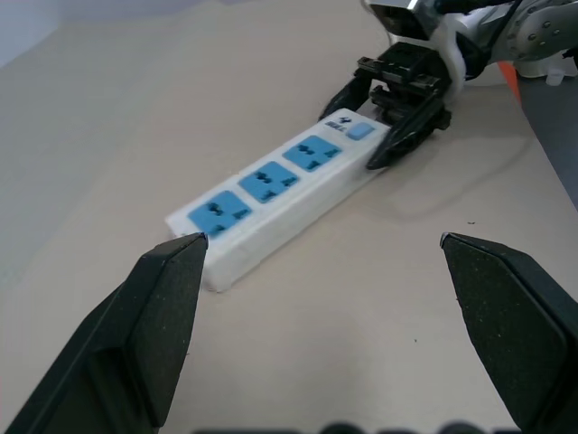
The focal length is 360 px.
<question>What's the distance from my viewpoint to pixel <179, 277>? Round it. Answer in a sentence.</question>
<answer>The distance from the camera to pixel <179, 277> is 8cm.</answer>
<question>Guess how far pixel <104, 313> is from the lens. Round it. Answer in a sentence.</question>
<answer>The camera is separated from pixel <104, 313> by 6cm.</answer>
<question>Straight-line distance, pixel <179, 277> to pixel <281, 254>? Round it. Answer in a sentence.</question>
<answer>The direct distance between pixel <179, 277> and pixel <281, 254> works out to 16cm.</answer>
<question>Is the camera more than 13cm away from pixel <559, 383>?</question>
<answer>No</answer>
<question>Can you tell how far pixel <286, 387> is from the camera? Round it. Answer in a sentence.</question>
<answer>Looking through the camera, pixel <286, 387> is about 18cm away.</answer>
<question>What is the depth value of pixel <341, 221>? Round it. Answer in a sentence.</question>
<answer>The camera is separated from pixel <341, 221> by 26cm.</answer>
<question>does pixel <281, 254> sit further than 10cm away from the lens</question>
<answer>Yes</answer>
